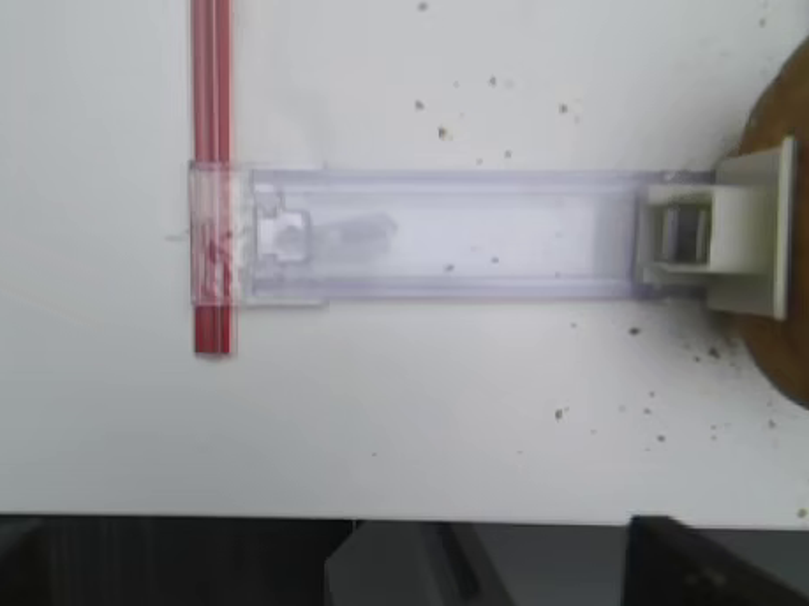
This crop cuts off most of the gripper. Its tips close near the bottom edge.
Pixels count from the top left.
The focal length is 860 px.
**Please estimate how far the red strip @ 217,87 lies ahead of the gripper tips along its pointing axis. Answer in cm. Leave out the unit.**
14.4

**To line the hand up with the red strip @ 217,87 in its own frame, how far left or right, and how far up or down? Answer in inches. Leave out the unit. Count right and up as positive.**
-1.2, 2.3

